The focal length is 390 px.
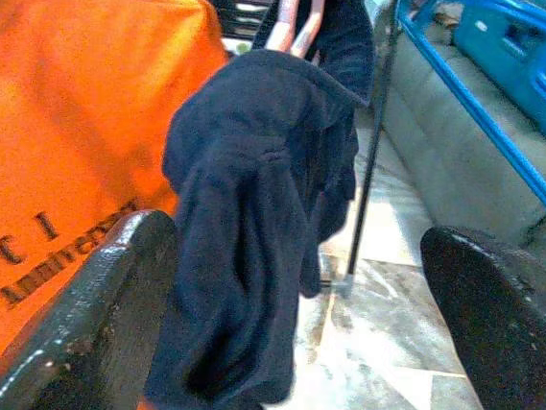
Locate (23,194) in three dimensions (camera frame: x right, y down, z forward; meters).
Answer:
(-0.145, -0.006, 0.228)

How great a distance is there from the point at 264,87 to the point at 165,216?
0.101m

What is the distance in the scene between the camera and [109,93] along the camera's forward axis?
0.840ft

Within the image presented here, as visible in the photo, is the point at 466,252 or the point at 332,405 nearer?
the point at 466,252

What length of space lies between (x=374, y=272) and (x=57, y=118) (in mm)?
912

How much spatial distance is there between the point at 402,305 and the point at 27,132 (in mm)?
916

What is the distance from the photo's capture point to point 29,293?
0.769 ft

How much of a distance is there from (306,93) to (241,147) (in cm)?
5.1

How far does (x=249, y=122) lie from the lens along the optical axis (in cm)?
17.4

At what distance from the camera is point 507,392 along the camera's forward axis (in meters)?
0.068

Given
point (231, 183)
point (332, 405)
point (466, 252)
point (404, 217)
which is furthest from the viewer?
point (404, 217)

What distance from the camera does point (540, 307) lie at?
61 millimetres

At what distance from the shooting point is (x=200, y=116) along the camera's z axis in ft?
0.578

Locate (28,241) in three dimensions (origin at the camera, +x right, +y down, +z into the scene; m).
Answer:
(-0.146, 0.022, 0.232)

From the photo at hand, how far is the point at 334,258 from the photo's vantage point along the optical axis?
39.97 inches

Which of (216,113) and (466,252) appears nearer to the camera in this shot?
(466,252)

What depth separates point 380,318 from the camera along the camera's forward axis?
0.928m

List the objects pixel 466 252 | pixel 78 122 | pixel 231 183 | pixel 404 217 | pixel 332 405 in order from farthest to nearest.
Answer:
pixel 404 217 > pixel 332 405 > pixel 78 122 > pixel 231 183 > pixel 466 252

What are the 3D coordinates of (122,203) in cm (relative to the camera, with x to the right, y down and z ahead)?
(-10.4, -0.1, 26.9)

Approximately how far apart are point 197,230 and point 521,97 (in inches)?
37.49

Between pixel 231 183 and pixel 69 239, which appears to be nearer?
pixel 231 183

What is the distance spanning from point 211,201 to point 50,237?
0.461ft

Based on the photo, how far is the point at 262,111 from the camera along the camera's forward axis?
176 mm
